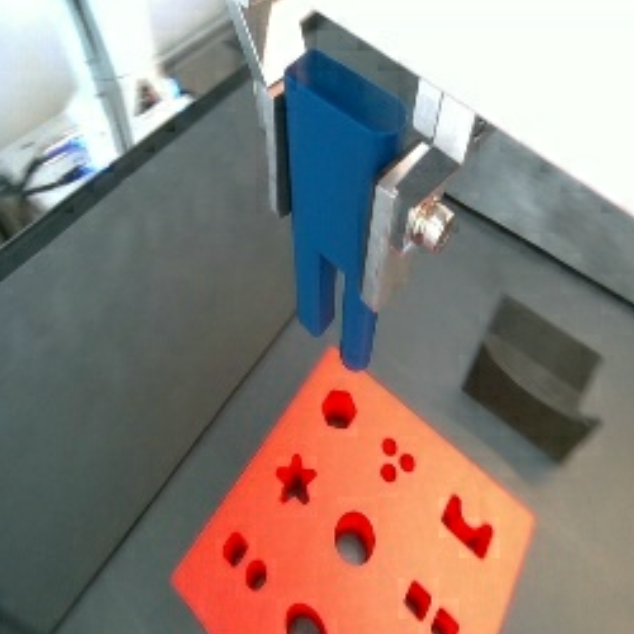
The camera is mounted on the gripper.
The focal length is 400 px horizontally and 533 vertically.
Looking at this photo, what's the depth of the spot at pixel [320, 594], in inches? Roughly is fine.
~13 inches.
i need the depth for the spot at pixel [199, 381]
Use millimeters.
~437 millimeters.
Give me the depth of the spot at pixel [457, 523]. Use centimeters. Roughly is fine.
~37 centimeters.
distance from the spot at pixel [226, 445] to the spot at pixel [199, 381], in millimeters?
~61 millimeters.
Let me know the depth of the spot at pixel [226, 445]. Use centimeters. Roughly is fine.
~44 centimeters.
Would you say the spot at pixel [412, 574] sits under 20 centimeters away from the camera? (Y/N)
N.
